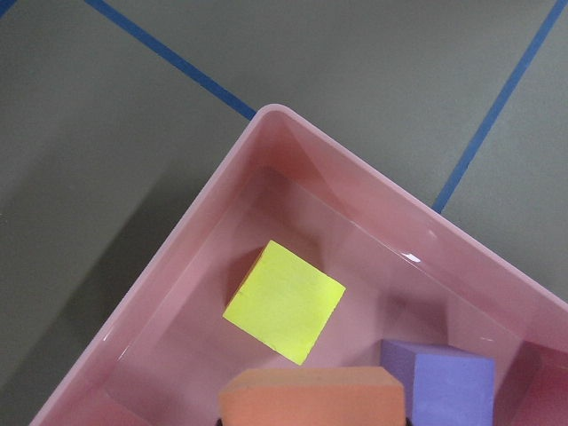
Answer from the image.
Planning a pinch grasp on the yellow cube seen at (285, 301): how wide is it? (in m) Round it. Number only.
0.06
